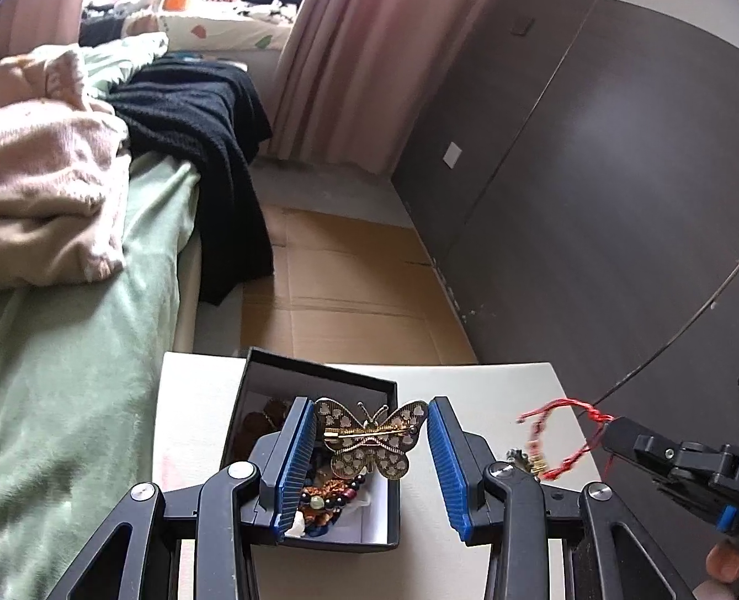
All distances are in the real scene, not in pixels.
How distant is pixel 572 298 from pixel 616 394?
25.2 centimetres

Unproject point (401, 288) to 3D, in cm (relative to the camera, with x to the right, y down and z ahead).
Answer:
(10.3, -3.7, 109.8)

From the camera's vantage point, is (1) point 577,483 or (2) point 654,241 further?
(2) point 654,241

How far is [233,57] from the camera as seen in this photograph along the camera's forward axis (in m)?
1.038

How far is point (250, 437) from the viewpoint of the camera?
0.656ft

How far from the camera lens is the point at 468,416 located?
297 mm

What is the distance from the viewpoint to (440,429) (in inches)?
3.76

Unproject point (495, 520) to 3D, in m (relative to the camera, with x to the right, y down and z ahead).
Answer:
(0.029, 0.049, 0.061)

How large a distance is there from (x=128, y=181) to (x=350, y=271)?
0.765 m

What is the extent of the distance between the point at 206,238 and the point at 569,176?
2.808 feet

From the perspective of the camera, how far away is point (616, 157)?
1.918ft

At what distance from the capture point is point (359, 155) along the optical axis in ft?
4.830

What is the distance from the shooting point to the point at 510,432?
29.9 centimetres

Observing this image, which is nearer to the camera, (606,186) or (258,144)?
(606,186)

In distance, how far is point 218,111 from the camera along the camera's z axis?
0.571 m

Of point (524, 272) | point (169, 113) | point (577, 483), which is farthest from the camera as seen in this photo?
point (524, 272)

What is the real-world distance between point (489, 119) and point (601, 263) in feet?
2.158

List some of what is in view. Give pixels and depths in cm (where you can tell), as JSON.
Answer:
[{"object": "open black jewelry box", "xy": [311, 375], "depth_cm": 21.9}, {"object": "red cord bracelet", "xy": [559, 442]}, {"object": "gold butterfly brooch", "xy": [372, 440], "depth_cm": 11.3}, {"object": "white table", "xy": [504, 392], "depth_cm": 33.3}]
